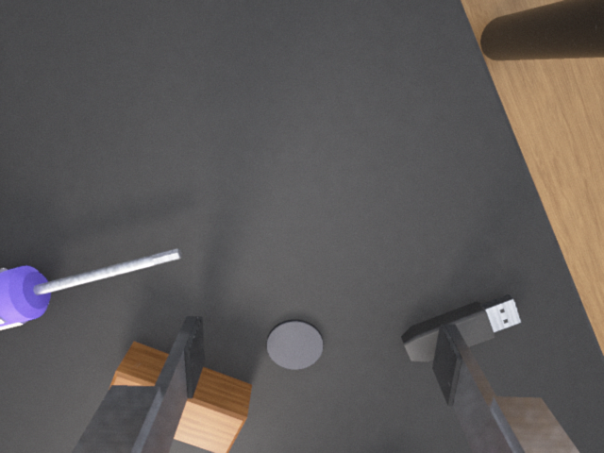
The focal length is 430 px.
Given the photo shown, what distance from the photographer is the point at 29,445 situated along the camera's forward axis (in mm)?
209

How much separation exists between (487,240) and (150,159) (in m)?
0.134

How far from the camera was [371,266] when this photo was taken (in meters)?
0.177

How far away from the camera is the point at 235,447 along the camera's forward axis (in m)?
0.210

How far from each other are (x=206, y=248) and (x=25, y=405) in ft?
0.392

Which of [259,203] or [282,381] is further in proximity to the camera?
[282,381]

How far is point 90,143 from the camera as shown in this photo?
159mm

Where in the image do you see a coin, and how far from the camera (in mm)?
(294, 344), 187 mm

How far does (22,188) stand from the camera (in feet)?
0.542

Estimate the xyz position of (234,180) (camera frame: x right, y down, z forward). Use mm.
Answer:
(-26, -17, 164)

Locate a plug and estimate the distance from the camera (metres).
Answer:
[466, 321], 0.175 metres

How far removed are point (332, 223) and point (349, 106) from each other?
0.045 m

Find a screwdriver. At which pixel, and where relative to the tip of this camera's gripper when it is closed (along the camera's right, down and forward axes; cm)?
(34, 290), offset (-10.9, -2.3, -1.1)

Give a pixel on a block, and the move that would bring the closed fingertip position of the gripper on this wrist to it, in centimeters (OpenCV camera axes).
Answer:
(209,404), offset (-4.5, 2.4, -0.2)

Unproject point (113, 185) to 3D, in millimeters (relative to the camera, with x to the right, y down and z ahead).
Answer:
(-72, -16, 165)

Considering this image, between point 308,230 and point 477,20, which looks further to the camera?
point 477,20

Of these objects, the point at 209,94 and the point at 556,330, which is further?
the point at 556,330

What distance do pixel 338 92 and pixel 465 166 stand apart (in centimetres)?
5.5

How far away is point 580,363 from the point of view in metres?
0.194

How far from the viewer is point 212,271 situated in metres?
0.177

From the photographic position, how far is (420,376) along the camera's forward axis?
19.6 centimetres
